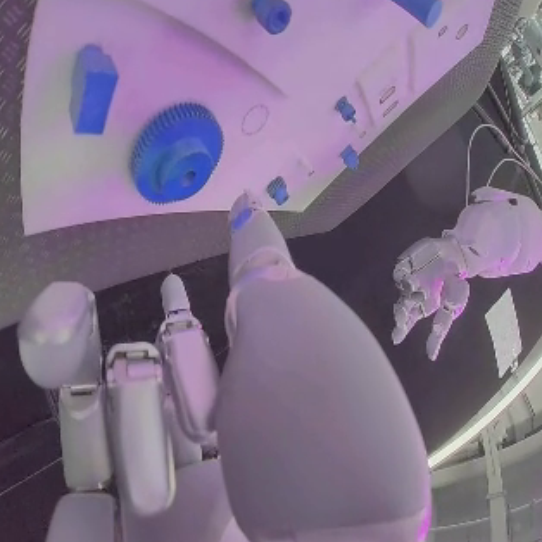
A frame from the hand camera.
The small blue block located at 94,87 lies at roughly 5.6cm from the camera.
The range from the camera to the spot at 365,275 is 100.3cm.
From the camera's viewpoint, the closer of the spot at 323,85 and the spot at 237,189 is the spot at 323,85.
